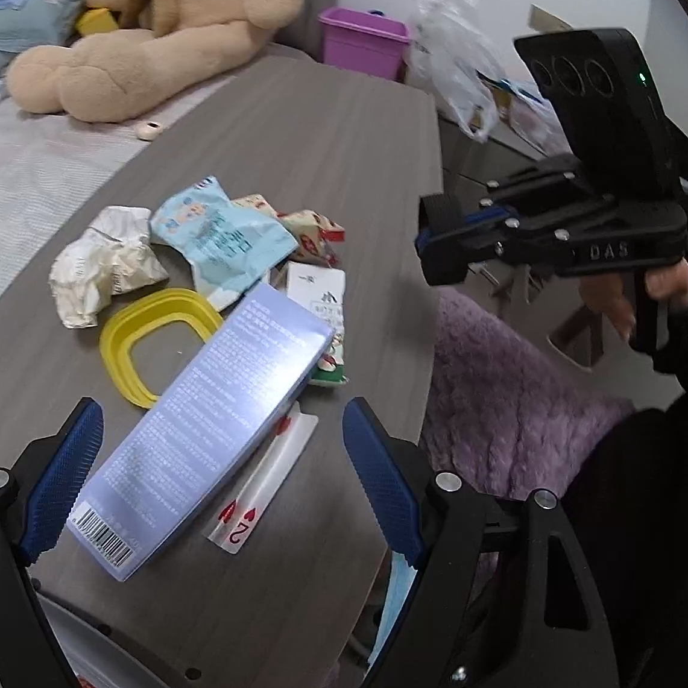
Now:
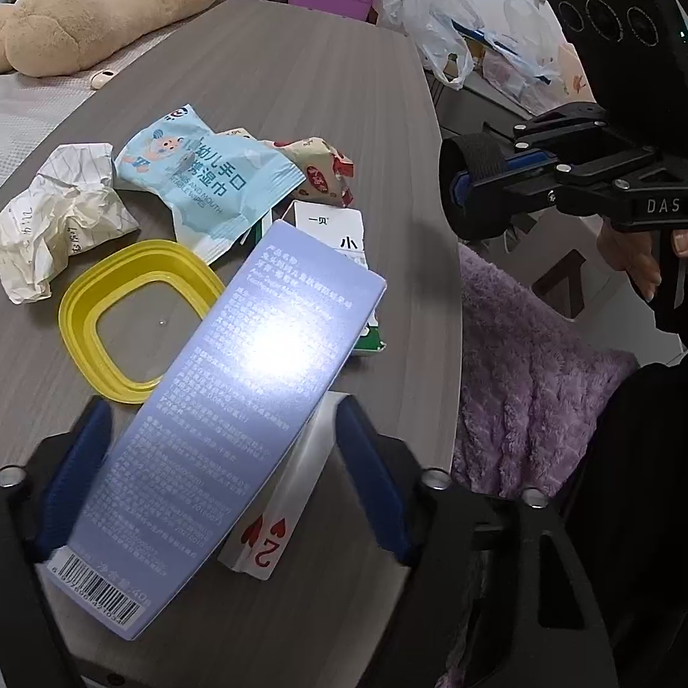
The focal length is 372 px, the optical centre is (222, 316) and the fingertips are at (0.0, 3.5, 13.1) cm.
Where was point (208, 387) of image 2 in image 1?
[199, 395]
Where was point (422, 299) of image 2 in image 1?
[395, 344]
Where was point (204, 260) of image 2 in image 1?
[215, 307]
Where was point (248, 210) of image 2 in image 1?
[251, 269]
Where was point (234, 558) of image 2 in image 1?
[211, 530]
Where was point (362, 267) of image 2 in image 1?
[320, 318]
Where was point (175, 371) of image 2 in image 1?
[178, 383]
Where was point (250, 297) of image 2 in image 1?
[234, 336]
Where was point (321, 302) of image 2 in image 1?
[284, 342]
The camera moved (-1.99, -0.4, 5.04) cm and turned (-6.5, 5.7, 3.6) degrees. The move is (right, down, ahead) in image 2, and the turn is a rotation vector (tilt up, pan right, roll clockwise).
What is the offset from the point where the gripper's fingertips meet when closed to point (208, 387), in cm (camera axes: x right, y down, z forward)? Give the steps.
Same point in image 1: (199, 395)
Lens distortion: small
With the camera's turn undone = (199, 395) rotated by (6.5, -5.7, -3.6) degrees = (166, 355)
Shift in x = 166 − 208 = -42 px
Pixels from centre = 166 − 222 = -56 px
Depth = (focal length × move right − pixels from centre × move ahead) ÷ shift = (372 × (-1.99) − (-56) × 5.04) ÷ (-42) = (-740.28 − (-282.24)) ÷ (-42) = -458.04 ÷ (-42) = 10.9 cm
Right of the camera = (x − centre x) × depth ÷ focal length = (208 − 222) × 10.9 ÷ 372 = -0.4 cm
Down from the camera = (y − centre y) × depth ÷ focal length = (387 − 316) × 10.9 ÷ 372 = 2.1 cm
Offset = (right, down, depth) − fingertips = (-0.4, 2.1, 10.9) − (0.0, 3.5, 13.1) = (-0.4, -1.4, -2.2) cm
Between the fingers? no
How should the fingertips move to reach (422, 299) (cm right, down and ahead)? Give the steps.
Same point in image 1: (395, 344)
Lens distortion: too large to triangulate
Depth ≈ 18.5 cm
Right of the camera ≈ 11.1 cm
Down from the camera ≈ -0.9 cm
Offset = (right, down, depth) − fingertips = (11.1, -0.9, 18.5) − (0.0, 3.5, 13.1) = (11.1, -4.4, 5.4) cm
Between the fingers? no
